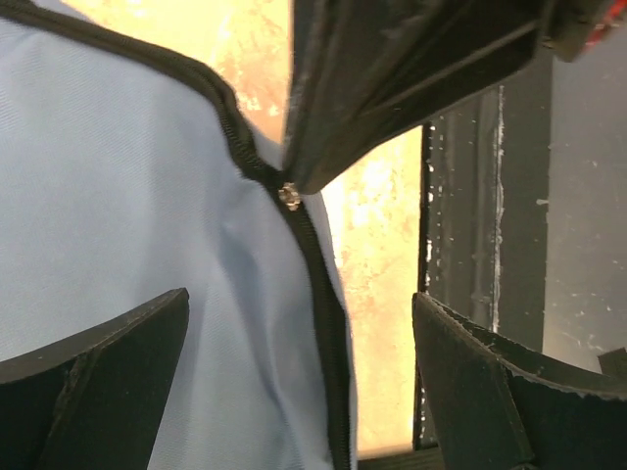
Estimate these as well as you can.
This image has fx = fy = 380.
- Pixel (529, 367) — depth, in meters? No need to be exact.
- 0.08 meters
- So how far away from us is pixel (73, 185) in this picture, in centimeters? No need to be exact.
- 17 centimeters
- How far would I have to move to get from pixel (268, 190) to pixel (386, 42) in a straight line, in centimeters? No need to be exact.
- 10 centimeters
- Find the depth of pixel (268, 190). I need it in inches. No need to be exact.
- 6 inches
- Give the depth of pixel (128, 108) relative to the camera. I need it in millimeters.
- 173 millimeters
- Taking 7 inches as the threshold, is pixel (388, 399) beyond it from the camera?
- yes
